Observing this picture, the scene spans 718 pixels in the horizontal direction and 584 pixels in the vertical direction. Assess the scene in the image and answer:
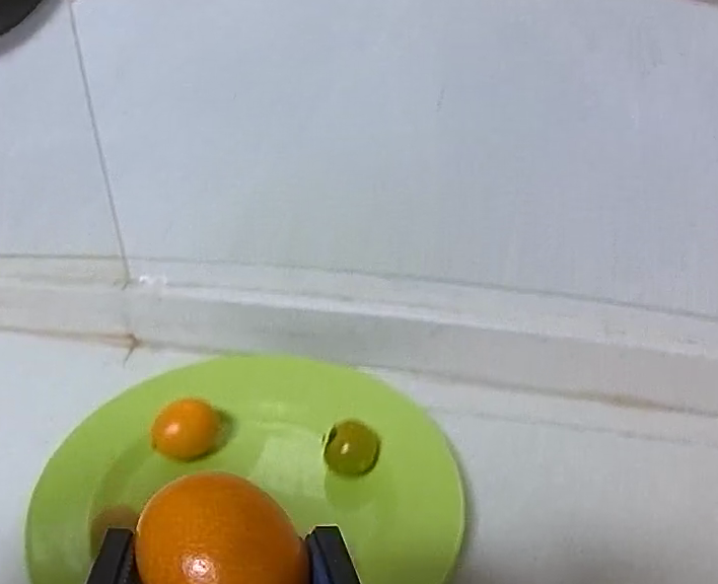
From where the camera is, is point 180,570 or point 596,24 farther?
point 596,24

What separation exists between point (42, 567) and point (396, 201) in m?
0.269

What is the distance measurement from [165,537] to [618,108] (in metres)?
0.304

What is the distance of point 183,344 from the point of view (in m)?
0.419

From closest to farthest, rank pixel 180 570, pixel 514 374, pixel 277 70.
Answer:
pixel 180 570 < pixel 277 70 < pixel 514 374

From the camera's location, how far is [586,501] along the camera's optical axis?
309 mm

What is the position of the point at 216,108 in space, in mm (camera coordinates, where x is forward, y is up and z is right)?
(343, 107, -78)

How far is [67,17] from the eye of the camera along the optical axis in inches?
12.65

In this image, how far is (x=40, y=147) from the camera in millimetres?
373

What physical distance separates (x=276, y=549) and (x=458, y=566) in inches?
8.06

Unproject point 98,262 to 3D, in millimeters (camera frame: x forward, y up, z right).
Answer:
(415, 24, -182)

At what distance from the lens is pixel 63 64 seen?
33.9 centimetres

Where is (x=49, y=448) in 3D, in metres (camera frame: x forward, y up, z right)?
(0.333, -0.093, -0.185)

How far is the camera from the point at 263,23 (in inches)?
12.32

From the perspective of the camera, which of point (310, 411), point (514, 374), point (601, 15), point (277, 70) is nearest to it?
point (601, 15)

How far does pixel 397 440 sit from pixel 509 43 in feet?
0.705

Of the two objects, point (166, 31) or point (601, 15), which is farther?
point (166, 31)

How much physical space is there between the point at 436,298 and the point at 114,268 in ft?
0.726

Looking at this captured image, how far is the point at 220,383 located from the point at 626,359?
25.0cm

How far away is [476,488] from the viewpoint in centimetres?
31.7

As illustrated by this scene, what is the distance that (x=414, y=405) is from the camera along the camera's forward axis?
341mm

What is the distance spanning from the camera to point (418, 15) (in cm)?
29.9

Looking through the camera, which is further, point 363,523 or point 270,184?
point 270,184
